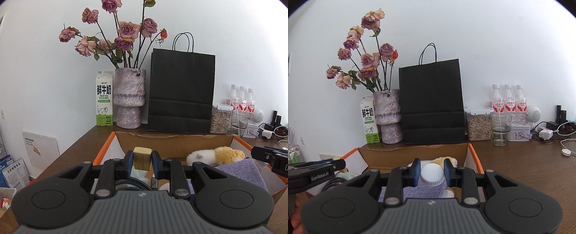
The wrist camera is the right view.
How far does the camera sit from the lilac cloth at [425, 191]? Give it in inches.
7.0
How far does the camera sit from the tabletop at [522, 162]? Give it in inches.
12.4
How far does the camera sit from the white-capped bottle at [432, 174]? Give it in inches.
4.6
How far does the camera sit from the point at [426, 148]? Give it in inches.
13.3
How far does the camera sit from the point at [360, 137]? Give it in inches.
29.7
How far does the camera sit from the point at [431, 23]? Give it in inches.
19.9
